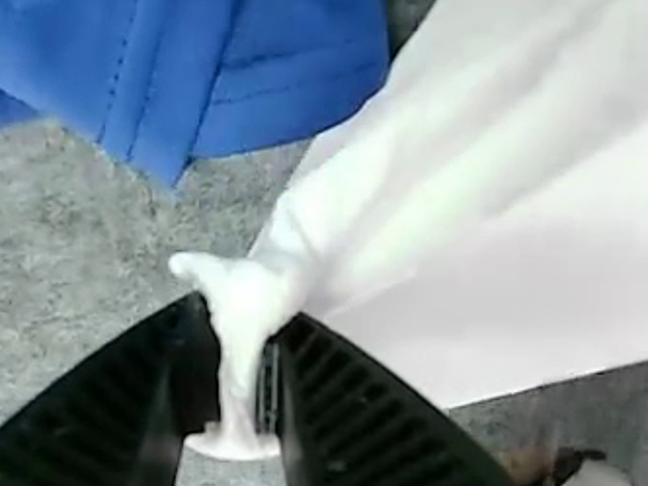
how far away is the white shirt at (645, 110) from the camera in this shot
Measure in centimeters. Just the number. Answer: 16.5
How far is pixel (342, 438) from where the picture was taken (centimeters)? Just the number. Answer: 10.3
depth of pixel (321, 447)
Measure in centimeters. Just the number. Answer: 10.2
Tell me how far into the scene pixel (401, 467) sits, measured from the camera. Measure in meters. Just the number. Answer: 0.098
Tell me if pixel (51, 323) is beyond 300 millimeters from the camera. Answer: no
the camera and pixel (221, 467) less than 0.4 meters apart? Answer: yes
